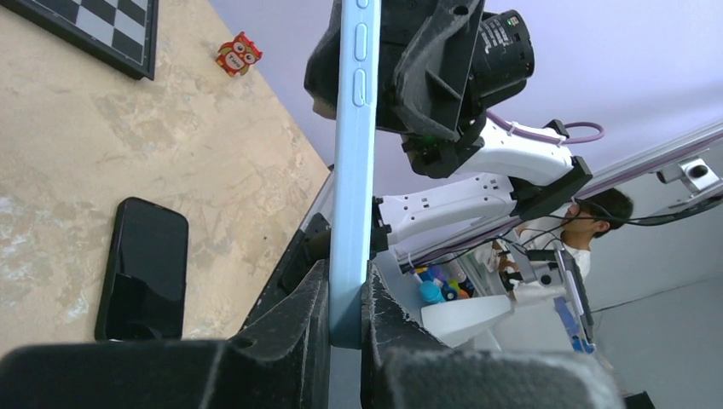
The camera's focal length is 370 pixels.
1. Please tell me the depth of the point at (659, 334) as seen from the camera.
approximately 253.3 centimetres
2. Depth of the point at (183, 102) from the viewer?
approximately 51.3 centimetres
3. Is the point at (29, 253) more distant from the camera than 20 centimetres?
yes
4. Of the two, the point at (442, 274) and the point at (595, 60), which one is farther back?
the point at (442, 274)
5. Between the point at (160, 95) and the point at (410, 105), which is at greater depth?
the point at (160, 95)
